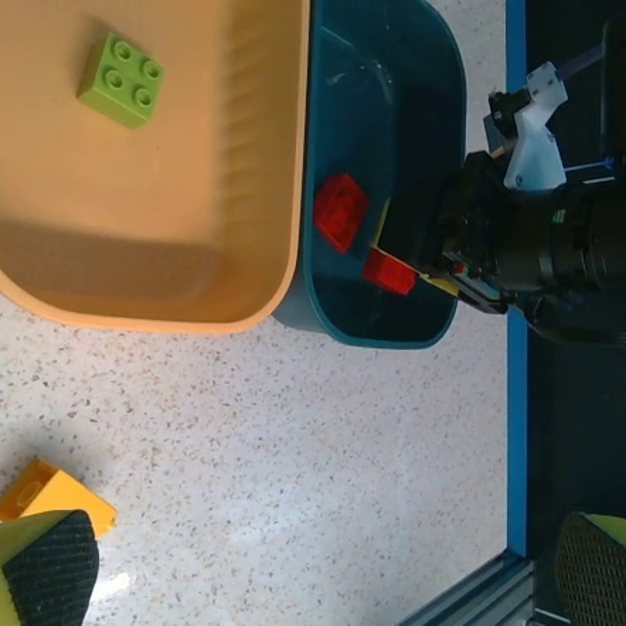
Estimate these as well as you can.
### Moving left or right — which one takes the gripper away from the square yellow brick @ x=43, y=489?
Right.

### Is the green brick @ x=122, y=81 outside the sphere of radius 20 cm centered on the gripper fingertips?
Yes.

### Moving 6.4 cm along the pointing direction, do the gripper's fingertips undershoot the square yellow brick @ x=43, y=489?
Yes.

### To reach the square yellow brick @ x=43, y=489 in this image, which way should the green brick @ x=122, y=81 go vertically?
Down.

